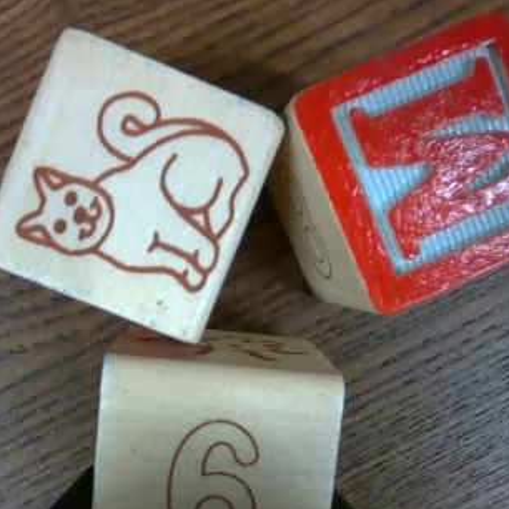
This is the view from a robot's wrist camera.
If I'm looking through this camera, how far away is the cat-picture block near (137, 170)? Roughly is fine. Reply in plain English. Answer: 7 centimetres, roughly.
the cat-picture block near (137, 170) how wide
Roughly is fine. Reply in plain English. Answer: roughly 3 centimetres
